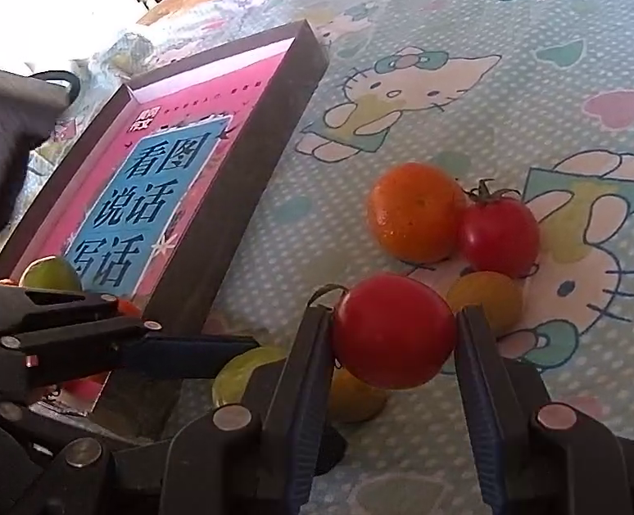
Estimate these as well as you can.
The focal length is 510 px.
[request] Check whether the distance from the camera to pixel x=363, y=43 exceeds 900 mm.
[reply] no
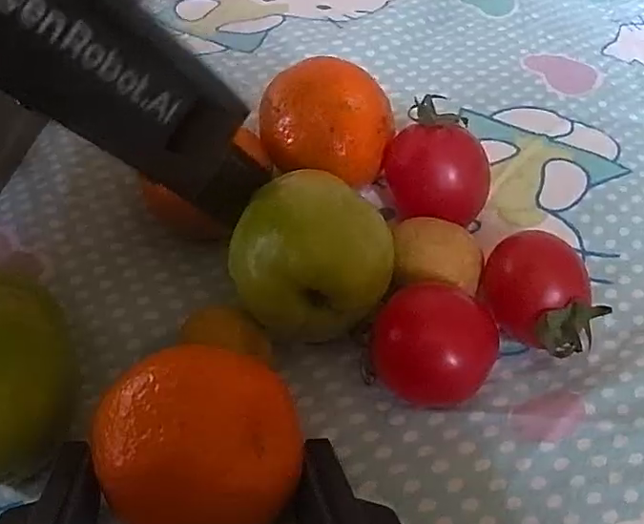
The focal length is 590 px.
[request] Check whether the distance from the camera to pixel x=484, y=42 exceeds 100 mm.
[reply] yes
